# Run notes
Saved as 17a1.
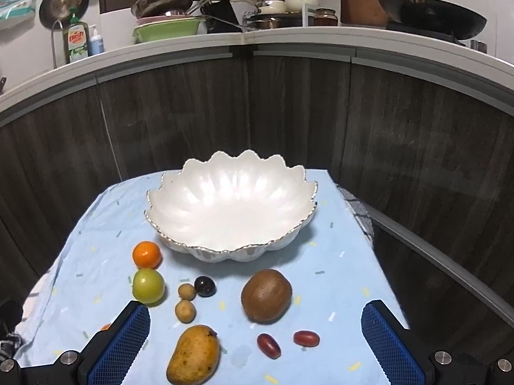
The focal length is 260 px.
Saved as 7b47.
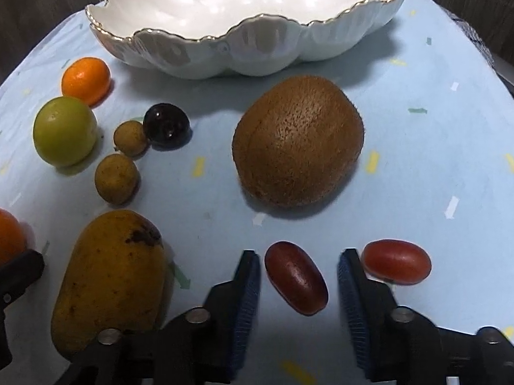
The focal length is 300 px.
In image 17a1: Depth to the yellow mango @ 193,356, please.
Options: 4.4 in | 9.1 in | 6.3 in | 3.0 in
9.1 in
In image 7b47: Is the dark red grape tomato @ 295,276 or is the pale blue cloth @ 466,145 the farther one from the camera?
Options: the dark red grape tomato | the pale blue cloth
the pale blue cloth
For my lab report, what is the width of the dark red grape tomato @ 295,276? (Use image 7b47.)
0.7 in
